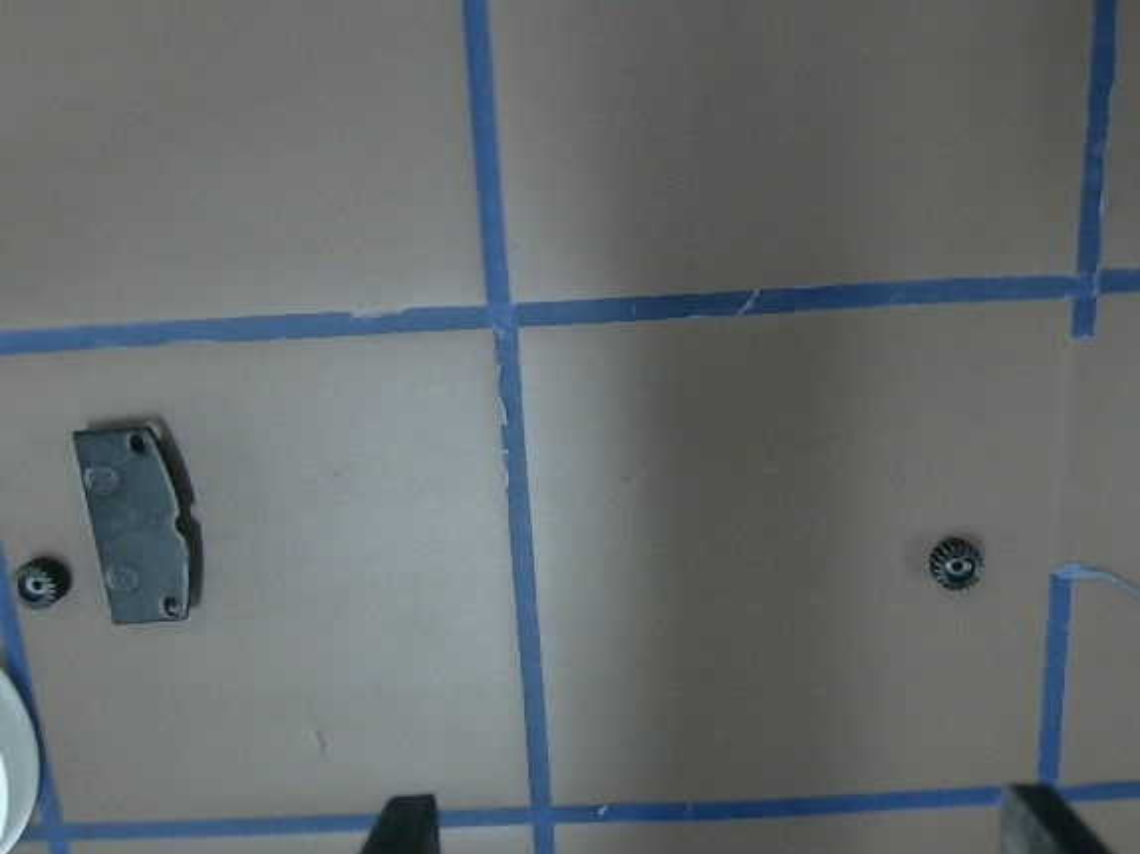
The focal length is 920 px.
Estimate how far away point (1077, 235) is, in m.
0.38
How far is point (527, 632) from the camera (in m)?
0.42
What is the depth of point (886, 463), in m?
0.40
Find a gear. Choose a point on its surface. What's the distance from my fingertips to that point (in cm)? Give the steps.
Where the fingertips would meet: pixel (712, 810), depth ≈ 16.0 cm
Gear: pixel (956, 565), depth ≈ 40.9 cm
Ahead = object depth - fingertip depth = 40.9 - 16.0 = 24.9 cm
Right of the fingertips ≈ 12.8 cm
Down from the fingertips ≈ -2.0 cm
Distance = sqrt(ahead^2 + right^2 + down^2) = sqrt(24.9^2 + 12.8^2 + (-2.0)^2) = 28.1 cm
